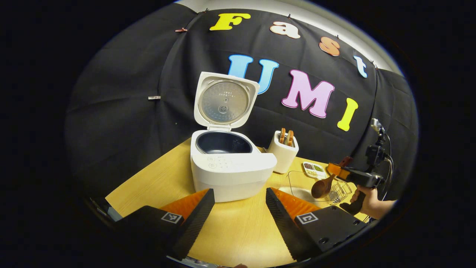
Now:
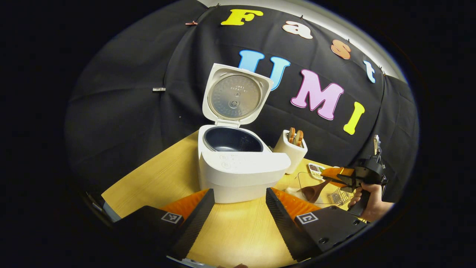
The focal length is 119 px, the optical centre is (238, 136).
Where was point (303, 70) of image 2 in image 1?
[292, 71]
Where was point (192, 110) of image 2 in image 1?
[187, 116]
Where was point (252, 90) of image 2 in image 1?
[239, 95]
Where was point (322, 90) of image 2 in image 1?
[312, 89]
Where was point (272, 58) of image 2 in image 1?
[261, 60]
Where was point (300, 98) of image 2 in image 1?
[291, 99]
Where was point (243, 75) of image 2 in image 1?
[229, 81]
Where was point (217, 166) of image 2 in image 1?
[205, 167]
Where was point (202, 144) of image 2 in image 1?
[194, 148]
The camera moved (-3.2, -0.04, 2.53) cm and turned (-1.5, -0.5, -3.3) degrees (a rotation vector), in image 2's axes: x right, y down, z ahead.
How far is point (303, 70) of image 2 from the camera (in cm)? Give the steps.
In image 1: (292, 71)
Lens distortion: too large to triangulate
Depth: about 56.7 cm
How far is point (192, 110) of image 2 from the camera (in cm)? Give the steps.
In image 1: (187, 116)
Lens distortion: too large to triangulate
Depth: about 78.9 cm
